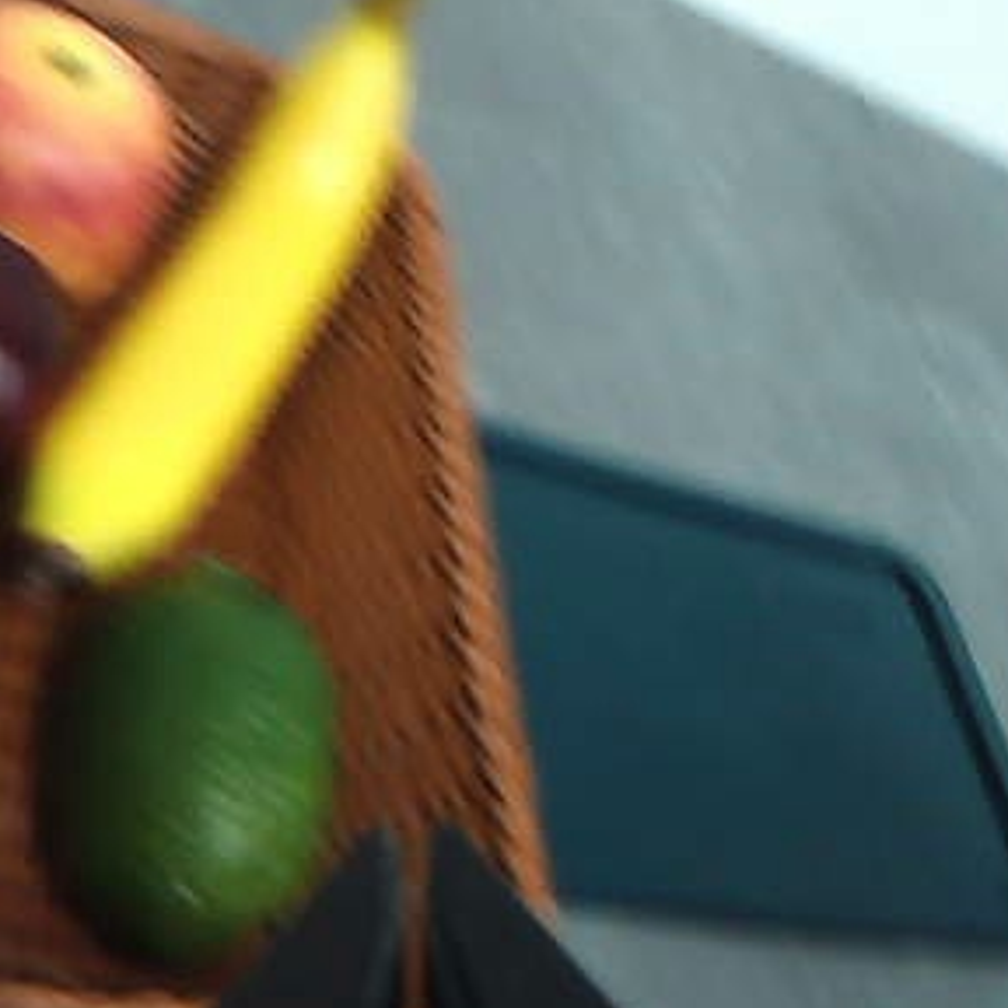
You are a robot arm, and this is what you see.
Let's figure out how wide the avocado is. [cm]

The span of the avocado from edge to edge is 6.0 centimetres.

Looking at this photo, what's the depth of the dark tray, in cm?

In this image, the depth of the dark tray is roughly 48.8 centimetres.

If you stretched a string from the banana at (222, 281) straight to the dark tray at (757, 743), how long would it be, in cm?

The banana and the dark tray are 22.3 centimetres apart.

